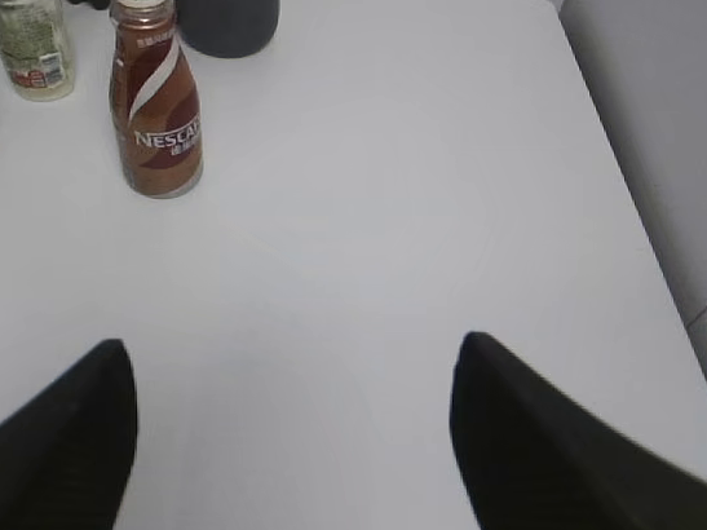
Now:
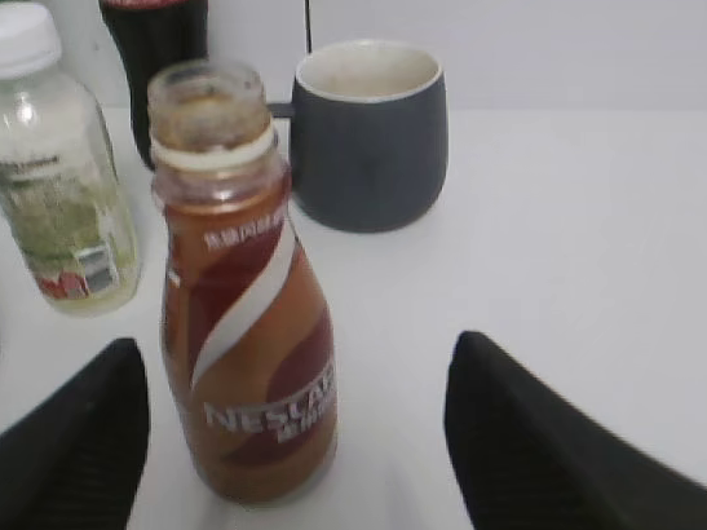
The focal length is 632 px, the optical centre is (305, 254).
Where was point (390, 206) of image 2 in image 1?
[242, 40]
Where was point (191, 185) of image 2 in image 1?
[130, 14]
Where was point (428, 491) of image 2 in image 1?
[250, 193]
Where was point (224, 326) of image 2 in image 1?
[145, 87]
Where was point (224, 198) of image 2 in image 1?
[145, 22]
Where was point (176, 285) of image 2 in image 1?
[121, 66]
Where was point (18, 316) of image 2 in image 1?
out of view
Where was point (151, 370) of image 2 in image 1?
[91, 133]
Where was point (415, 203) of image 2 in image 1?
[258, 40]
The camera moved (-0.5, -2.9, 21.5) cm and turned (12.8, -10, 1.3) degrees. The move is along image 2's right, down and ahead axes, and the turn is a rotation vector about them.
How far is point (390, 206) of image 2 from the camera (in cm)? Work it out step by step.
Same point in image 1: (242, 40)
Lens distortion: small
With the camera's turn undone = (242, 40) rotated by (-12.8, 10, -1.3) degrees = (350, 189)
Parallax in x = 350 − 390 = -40 px
Pixels from centre = 350 − 305 = 45 px
Depth = (focal length × move right − pixels from centre × move ahead) / parallax = (632 × (-0.5) − 45 × 21.5) / (-40) = (-316 − 967.5) / (-40) = -1283.5 / (-40) = 32.1 cm
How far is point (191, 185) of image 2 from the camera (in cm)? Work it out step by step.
Same point in image 1: (130, 14)
Lens distortion: small
With the camera's turn undone = (130, 14) rotated by (-12.8, 10, -1.3) degrees = (248, 173)
Parallax in x = 248 − 191 = 57 px
Pixels from centre = 248 − 305 = -57 px
Depth = (focal length × move right − pixels from centre × move ahead) / parallax = (632 × (-0.5) − (-57) × 21.5) / 57 = (-316 − (-1225.5)) / 57 = 909.5 / 57 = 16.0 cm
